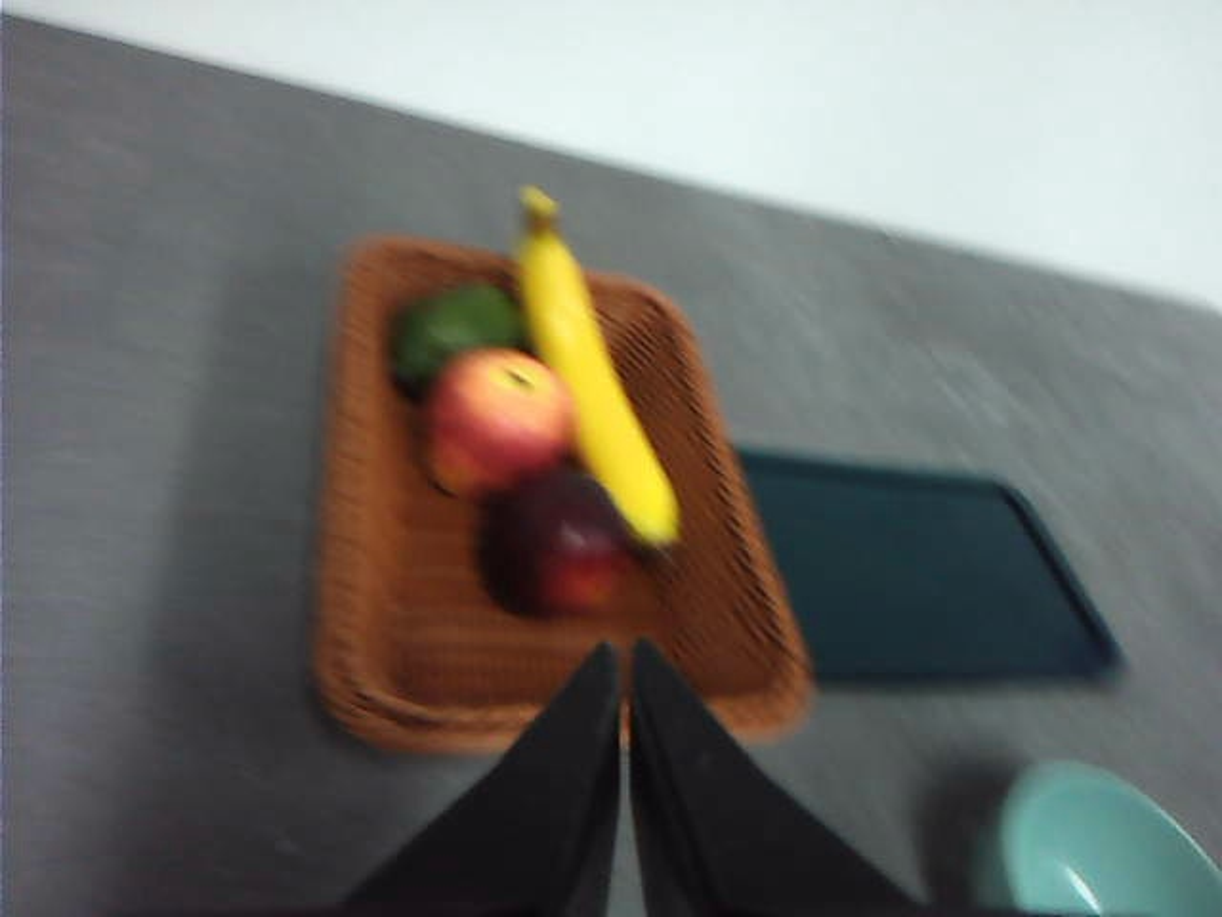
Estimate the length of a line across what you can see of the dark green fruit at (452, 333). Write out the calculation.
Physical size ~ 7.5 cm
Endpoints: (391, 363), (516, 302)
Apparent size = sqrt((516 - 391)**2 + (363 - 302)**2) = 139 px
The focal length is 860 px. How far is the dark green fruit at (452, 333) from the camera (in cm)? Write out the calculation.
Depth = focal length * physical size / apparent size = 860 * 7.5 / 139 = 46.4 cm
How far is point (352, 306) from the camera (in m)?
0.419
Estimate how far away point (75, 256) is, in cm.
46.2
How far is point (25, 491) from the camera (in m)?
0.363
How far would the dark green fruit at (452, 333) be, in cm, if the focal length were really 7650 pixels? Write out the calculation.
Depth = focal length * physical size / apparent size = 7650 * 7.5 / 139 = 412.8 cm
